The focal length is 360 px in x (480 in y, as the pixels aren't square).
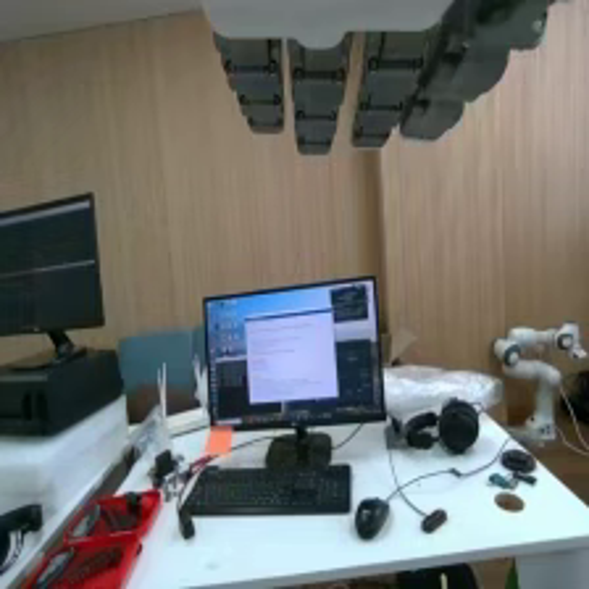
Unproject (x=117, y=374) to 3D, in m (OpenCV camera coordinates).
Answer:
(-0.659, 0.222, 1.302)

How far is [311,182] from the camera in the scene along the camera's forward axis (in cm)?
277.9

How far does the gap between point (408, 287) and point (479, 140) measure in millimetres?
919

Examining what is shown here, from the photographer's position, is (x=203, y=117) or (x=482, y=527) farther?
(x=203, y=117)

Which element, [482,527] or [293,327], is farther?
[293,327]

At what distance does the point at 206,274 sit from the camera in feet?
9.401

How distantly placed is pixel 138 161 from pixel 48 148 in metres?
0.709

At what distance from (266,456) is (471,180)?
216.7 centimetres

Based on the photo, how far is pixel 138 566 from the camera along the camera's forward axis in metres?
0.790

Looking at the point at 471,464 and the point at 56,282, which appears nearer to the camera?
the point at 471,464

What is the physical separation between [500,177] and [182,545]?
2.636 m

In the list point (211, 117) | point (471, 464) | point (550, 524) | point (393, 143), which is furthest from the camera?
point (211, 117)

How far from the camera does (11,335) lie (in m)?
1.237

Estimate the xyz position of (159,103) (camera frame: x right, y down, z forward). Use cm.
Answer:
(-108.2, -111.1, 278.1)

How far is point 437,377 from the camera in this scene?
3.928 feet

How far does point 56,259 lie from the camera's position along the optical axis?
117.6cm

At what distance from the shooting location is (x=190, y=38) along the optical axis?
272.9cm

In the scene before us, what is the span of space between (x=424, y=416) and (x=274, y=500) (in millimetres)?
523

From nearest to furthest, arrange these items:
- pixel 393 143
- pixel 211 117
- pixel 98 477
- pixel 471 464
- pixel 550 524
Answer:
pixel 550 524
pixel 471 464
pixel 98 477
pixel 393 143
pixel 211 117

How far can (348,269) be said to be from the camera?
2.843m

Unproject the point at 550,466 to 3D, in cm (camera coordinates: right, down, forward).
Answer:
(160.7, 83.1, 227.3)

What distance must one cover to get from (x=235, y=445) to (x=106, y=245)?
2221 mm

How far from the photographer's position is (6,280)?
1235mm
